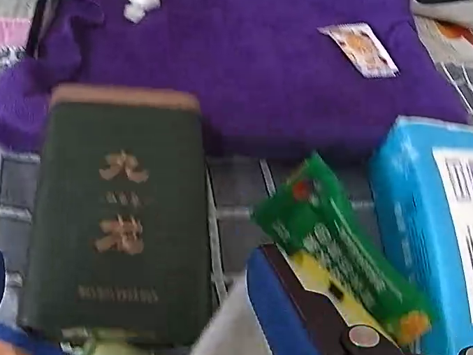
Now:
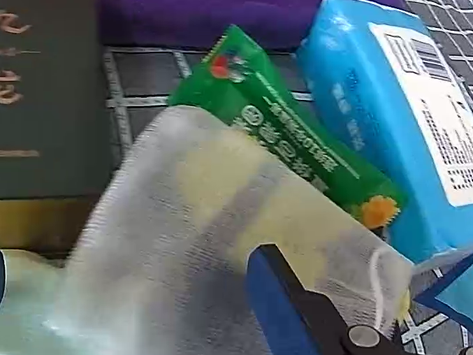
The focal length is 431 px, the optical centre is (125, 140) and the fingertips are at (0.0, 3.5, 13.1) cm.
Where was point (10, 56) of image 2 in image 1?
[134, 205]
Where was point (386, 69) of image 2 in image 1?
[441, 198]
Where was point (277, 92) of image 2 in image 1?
[345, 219]
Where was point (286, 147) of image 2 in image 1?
[346, 265]
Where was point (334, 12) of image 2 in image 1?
[403, 137]
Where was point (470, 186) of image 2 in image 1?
out of view
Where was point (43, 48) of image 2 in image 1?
[160, 196]
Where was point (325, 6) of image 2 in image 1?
[396, 129]
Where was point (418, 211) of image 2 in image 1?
[445, 331]
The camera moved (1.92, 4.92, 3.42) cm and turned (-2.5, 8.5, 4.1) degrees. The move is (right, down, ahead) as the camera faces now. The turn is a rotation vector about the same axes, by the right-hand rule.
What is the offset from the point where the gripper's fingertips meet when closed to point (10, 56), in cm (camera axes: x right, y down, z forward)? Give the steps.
Same point in image 1: (134, 205)
Lens distortion: small
Without the rotation = (134, 205) rotated by (2.5, -8.5, -4.1) degrees = (74, 188)
Disparity in y = 188 − 56 = 132 px
Pixels from centre = 188 − 140 = 48 px
Depth = (focal length × move down − pixels from centre × move ahead) / disparity = (431 × 4.92 − 48 × 3.42) / 132 = (2120.52 − 164.16) / 132 = 1956.36 / 132 = 14.8 cm
Right of the camera ≈ -4.1 cm
Down from the camera ≈ -3.0 cm
From the fingertips = (right, down, depth) − fingertips = (-4.1, -3.0, 14.8) − (0.0, 3.5, 13.1) = (-4.1, -6.5, 1.7) cm
Would the fingertips close on that exact spot? no
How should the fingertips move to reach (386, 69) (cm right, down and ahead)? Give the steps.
Same point in image 1: (441, 198)
Lens distortion: too large to triangulate
Depth ≈ 19.1 cm
Right of the camera ≈ 13.5 cm
Down from the camera ≈ -3.7 cm
From the fingertips = (right, down, depth) − fingertips = (13.5, -3.7, 19.1) − (0.0, 3.5, 13.1) = (13.5, -7.2, 6.0) cm
Would the fingertips close on that exact spot? no
